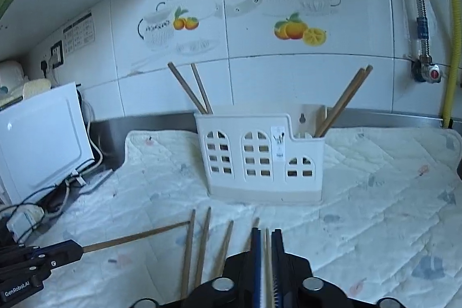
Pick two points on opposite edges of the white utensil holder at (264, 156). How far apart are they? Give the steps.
Real size ~ 18.6 cm
Edge pixels: (202, 153), (323, 153)
Apparent size = 323 - 202 = 121 px
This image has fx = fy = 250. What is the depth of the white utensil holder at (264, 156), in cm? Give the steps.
Distance = focal length * real size / apparent size = 250 * 18.6 / 121 = 38.4 cm
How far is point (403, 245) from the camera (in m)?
0.274
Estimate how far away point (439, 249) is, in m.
0.250
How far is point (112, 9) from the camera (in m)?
0.464
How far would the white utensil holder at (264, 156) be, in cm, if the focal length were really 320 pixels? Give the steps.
Distance = focal length * real size / apparent size = 320 * 18.6 / 121 = 49.2 cm
